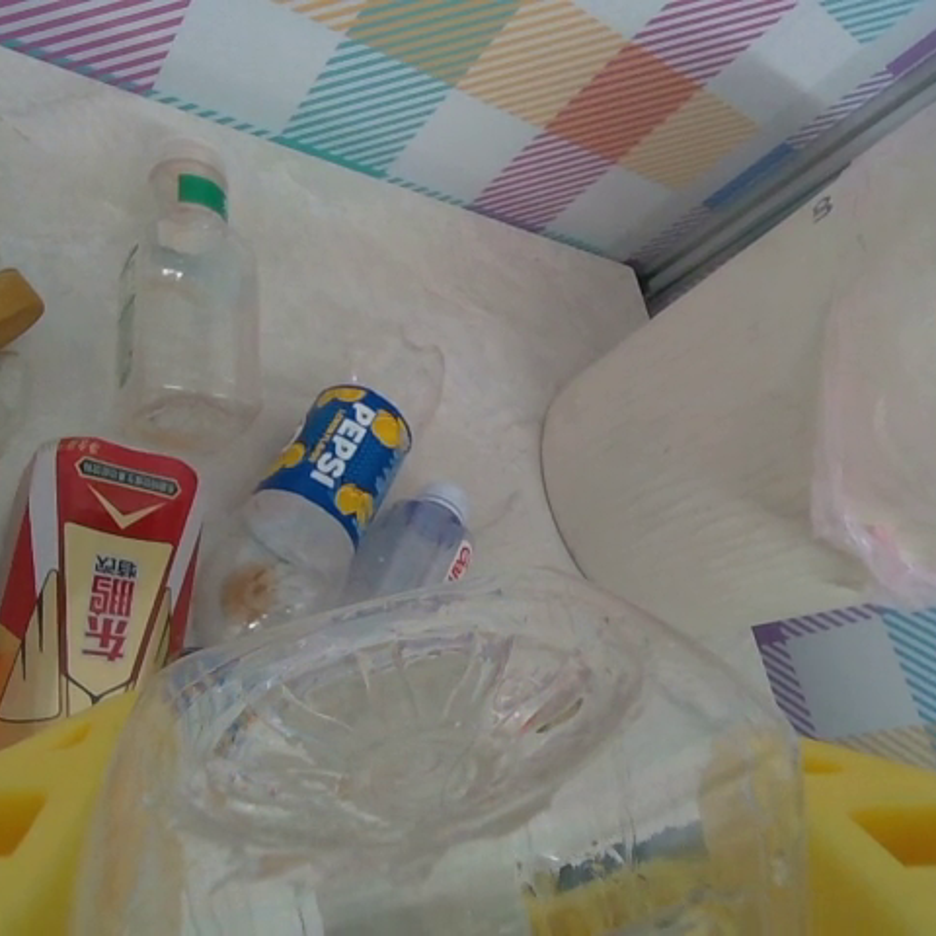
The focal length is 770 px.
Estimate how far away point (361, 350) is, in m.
0.482
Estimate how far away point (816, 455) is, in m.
0.379
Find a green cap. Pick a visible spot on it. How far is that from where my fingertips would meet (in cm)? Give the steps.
Where the fingertips would meet: at (461, 760), depth ~ 9.3 cm
Green cap: at (195, 190), depth ~ 38.5 cm
Ahead = object depth - fingertip depth = 38.5 - 9.3 = 29.2 cm
Right of the fingertips ~ -13.2 cm
Down from the fingertips ~ -17.7 cm
Total distance = sqrt(ahead**2 + right**2 + down**2) = sqrt(29.2**2 + (-13.2)**2 + (-17.7)**2) = 36.6 cm
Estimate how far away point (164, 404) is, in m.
0.336
